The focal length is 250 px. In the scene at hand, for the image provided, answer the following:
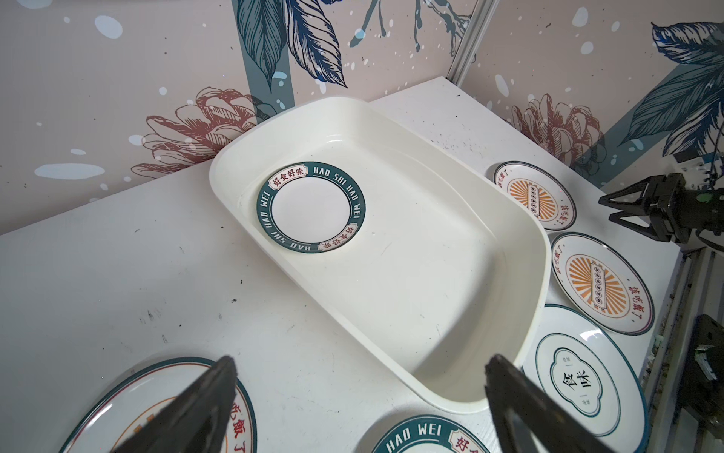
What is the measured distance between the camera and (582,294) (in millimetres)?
445

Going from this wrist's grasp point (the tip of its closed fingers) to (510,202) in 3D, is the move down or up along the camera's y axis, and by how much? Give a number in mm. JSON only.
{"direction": "up", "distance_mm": 79}

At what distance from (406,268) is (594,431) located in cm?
30.9

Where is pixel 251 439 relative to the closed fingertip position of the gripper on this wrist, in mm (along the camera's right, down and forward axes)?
(-113, 164, 174)

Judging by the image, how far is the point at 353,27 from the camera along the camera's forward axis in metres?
0.515

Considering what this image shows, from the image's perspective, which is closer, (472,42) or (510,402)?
(510,402)

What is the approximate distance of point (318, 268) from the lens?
0.387 meters

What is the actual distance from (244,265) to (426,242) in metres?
0.297

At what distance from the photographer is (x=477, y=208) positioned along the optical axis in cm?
45.5

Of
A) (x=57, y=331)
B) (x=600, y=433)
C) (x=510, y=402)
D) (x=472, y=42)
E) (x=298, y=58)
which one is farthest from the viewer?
(x=472, y=42)

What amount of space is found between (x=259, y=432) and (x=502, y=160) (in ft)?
2.200

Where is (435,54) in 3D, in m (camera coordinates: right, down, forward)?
(0.216, -0.443, 0.727)

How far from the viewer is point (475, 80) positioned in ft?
2.618

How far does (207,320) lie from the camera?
13.07 inches

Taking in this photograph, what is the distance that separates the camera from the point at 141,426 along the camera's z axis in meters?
0.268

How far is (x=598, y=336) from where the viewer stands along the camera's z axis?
0.396m

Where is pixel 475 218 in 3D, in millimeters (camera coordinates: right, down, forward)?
(210, -5, 464)

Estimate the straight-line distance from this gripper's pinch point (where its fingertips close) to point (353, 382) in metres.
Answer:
0.266

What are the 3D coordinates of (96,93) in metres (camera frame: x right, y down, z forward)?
(-0.346, -0.156, 0.333)

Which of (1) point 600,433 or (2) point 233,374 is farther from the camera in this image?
(1) point 600,433

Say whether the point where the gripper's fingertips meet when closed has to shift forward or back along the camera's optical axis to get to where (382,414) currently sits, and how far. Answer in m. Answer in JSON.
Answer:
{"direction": "forward", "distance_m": 0.214}

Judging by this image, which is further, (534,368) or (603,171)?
(603,171)

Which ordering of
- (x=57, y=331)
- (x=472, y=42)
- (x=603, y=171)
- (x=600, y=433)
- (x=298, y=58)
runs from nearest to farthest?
(x=57, y=331)
(x=600, y=433)
(x=298, y=58)
(x=603, y=171)
(x=472, y=42)

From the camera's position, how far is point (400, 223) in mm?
457

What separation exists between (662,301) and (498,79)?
2.016 feet

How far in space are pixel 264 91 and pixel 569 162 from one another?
2.593 ft

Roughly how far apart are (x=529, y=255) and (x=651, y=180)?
0.840 ft
